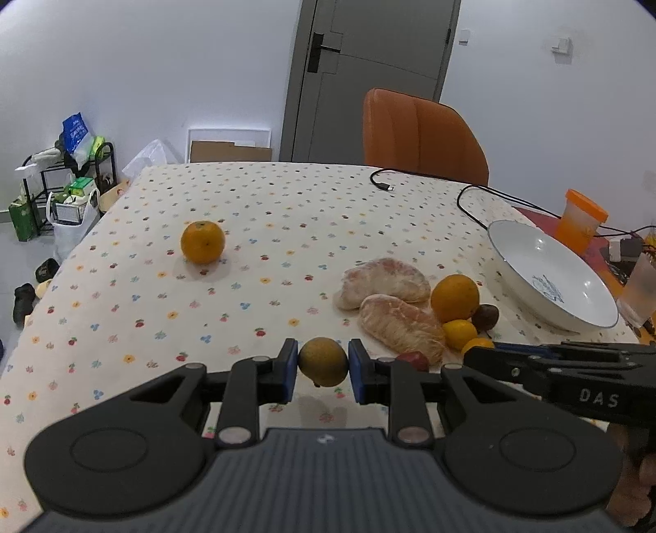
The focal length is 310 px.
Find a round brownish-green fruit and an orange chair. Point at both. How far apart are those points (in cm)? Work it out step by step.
Round brownish-green fruit: at (323, 361), depth ≈ 12.7 cm
Orange chair: at (422, 135), depth ≈ 71.1 cm
Difference in the image plane ≈ 47.5 cm
Depth difference = 71.1 - 12.7 = 58.4 cm
Total distance = √(difference in the image plane² + depth difference²) = √(47.5² + 58.4²) = 75.3 cm
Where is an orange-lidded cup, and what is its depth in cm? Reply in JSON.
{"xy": [580, 222], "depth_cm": 41.6}
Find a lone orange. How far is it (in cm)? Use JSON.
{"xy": [203, 241], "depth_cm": 23.6}
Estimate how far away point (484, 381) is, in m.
0.08
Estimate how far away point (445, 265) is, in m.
0.31
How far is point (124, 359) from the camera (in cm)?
16.2
